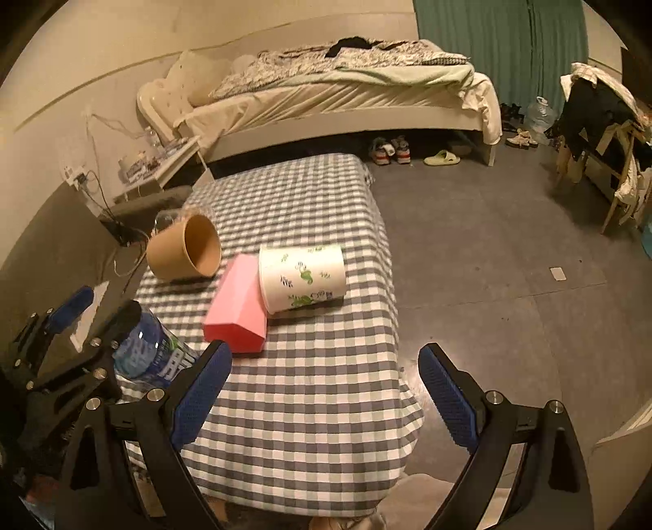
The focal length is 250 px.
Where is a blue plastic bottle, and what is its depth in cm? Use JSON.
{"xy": [153, 356], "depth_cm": 16.9}
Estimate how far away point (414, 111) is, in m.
1.084
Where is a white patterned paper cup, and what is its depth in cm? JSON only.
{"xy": [297, 277], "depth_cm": 23.3}
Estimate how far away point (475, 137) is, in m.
1.289
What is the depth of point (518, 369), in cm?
57.9
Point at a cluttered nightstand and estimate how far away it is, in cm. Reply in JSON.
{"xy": [150, 177], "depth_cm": 89.4}
